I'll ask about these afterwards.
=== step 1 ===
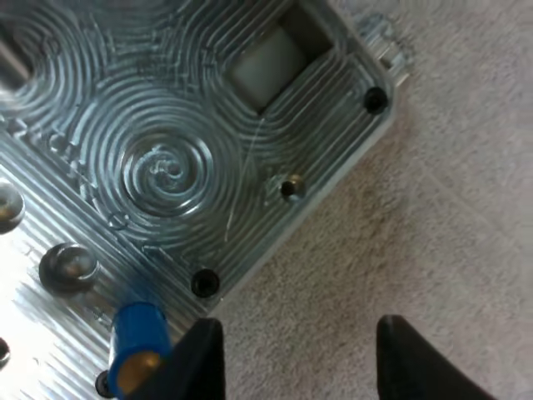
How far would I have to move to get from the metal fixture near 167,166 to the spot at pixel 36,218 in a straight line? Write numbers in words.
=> Four centimetres.
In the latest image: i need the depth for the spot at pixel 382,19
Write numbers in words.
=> Twenty-six centimetres.
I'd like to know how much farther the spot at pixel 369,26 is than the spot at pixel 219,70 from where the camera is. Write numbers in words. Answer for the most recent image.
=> Eight centimetres.
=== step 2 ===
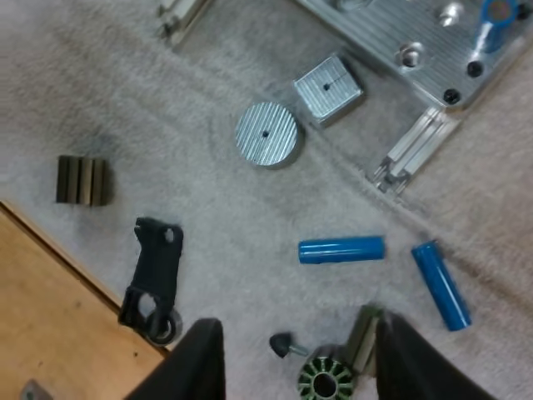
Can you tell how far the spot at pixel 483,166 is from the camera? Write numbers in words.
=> Thirty-eight centimetres.
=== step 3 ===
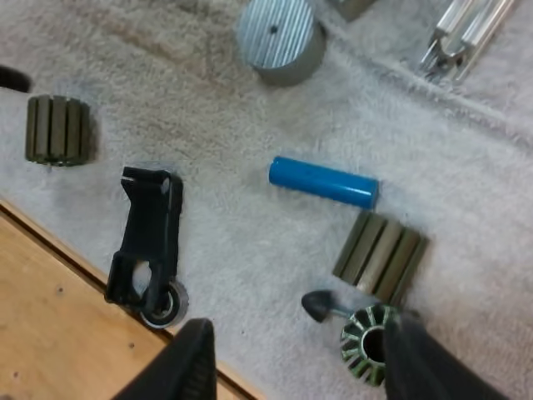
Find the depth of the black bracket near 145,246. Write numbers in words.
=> Thirty-three centimetres.
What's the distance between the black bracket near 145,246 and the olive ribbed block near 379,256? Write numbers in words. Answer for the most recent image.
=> Fifteen centimetres.
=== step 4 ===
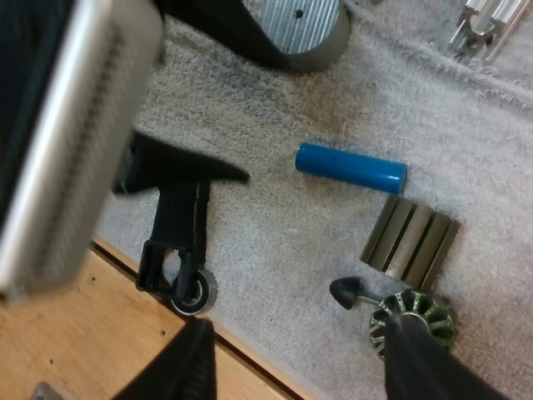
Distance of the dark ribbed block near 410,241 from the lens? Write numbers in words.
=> Twenty-seven centimetres.
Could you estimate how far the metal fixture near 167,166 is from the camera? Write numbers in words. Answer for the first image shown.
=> Eighteen centimetres.
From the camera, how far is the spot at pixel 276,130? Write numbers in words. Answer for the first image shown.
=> Nineteen centimetres.
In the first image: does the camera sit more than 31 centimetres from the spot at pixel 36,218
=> No.
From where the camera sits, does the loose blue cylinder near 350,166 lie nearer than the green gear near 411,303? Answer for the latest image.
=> No.
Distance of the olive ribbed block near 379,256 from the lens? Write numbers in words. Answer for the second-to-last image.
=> Twenty-seven centimetres.
